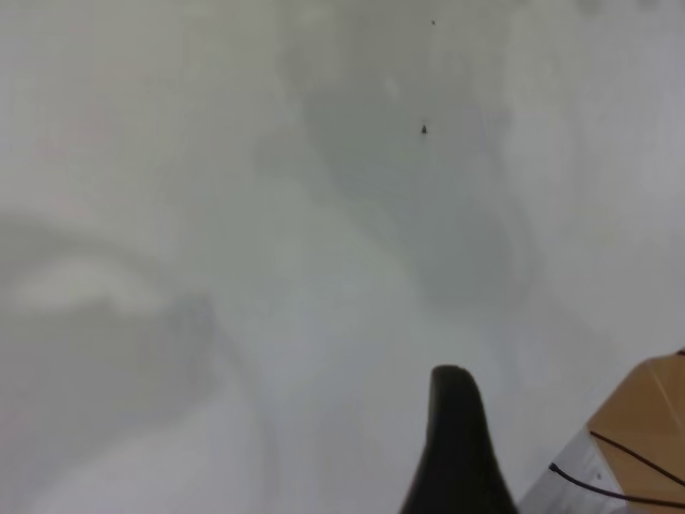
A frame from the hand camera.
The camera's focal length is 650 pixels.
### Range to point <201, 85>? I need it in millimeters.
Its depth is about 337 mm.

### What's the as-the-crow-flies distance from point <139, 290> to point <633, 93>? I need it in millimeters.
Looks like 383 mm.

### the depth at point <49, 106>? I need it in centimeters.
About 30.3 cm from the camera.

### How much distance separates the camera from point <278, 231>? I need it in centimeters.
35.7 cm from the camera.

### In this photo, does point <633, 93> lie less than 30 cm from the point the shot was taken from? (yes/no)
no

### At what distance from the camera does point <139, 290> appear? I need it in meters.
Looks like 0.322 m.

